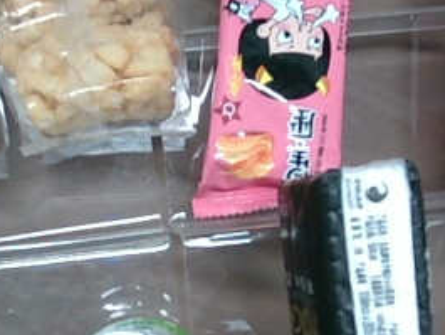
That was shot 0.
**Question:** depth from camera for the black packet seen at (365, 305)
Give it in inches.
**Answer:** 6.2

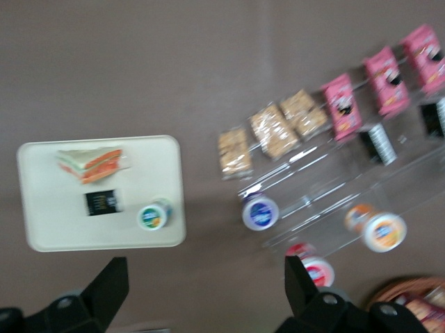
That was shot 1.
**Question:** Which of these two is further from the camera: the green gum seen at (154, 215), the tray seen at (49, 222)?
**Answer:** tray

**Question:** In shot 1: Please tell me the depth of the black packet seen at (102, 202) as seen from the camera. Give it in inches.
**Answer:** 24.1

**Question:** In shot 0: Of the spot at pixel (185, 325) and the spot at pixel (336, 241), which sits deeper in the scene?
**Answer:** spot at pixel (185, 325)

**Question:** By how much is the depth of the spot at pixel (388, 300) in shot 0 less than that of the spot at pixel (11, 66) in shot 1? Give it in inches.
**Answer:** 17.9

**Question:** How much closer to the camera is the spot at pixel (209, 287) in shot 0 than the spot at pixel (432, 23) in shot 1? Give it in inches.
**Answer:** 11.9

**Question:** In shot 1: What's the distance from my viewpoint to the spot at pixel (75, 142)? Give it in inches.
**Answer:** 24.6

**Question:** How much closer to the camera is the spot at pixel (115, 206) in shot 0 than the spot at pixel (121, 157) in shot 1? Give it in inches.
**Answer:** 13.4

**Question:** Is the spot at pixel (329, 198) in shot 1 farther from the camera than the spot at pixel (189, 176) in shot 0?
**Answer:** yes

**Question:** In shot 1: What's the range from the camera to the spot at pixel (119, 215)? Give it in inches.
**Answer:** 25.3

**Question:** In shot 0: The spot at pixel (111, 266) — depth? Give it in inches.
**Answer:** 11.2

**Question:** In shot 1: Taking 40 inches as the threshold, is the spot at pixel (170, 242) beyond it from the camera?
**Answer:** no

